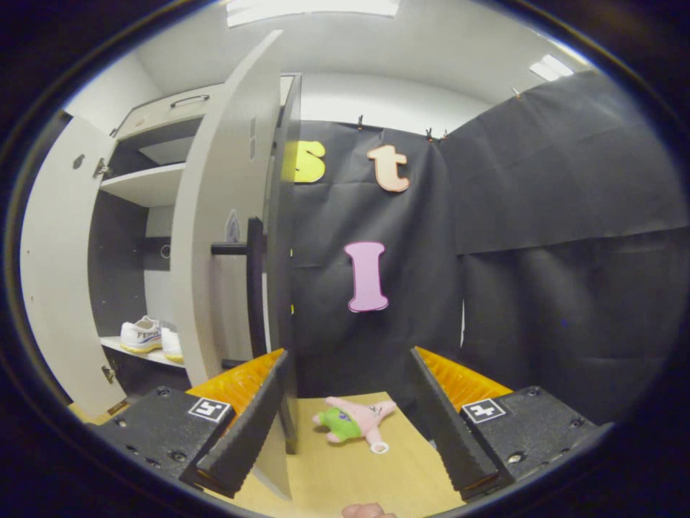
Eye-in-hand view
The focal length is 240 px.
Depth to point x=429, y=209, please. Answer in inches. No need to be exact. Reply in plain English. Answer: In camera coordinates, point x=429, y=209 has a depth of 40 inches.
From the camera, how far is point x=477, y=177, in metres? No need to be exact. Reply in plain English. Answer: The range from the camera to point x=477, y=177 is 0.83 metres.
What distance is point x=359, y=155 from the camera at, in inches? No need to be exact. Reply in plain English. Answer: Measured from the camera, point x=359, y=155 is 40 inches away.
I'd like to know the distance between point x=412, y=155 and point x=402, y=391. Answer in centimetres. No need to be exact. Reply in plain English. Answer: From point x=412, y=155 to point x=402, y=391 it is 132 centimetres.
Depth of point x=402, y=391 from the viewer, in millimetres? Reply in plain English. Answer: From the viewpoint of this photo, point x=402, y=391 is 894 millimetres away.
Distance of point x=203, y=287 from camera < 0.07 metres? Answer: No.
